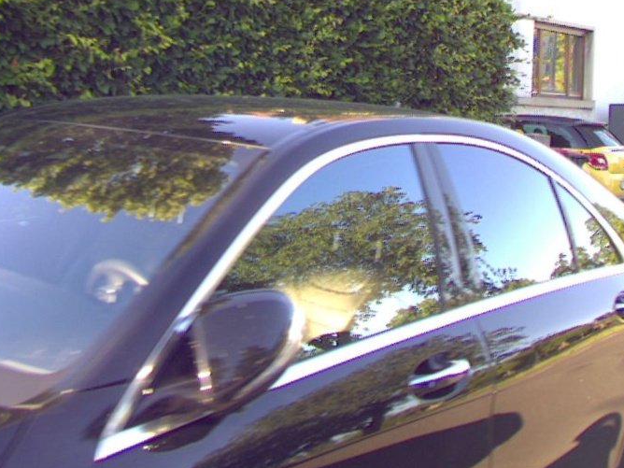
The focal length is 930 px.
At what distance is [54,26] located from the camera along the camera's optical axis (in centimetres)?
599

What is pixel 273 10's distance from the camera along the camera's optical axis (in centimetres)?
765

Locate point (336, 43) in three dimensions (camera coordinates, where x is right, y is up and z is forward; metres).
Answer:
(0.21, 1.64, 8.29)

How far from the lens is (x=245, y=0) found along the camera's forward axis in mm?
7346

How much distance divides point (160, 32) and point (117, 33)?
1.04 feet

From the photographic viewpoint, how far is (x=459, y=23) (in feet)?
31.8

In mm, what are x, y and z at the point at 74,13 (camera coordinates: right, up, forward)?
(-1634, 1447, 6116)

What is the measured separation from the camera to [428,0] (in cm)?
927

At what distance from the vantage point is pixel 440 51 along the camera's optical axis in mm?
9235

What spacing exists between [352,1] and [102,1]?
2.76 m

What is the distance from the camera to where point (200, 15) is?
7047 mm

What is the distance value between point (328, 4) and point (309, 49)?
1.67 ft

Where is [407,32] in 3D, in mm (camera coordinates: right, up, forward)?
(907, 1890, 9106)

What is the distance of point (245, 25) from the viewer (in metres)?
7.36

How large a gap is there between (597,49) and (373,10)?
12.2 meters

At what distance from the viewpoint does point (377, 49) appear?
8602mm

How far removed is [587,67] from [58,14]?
15655mm
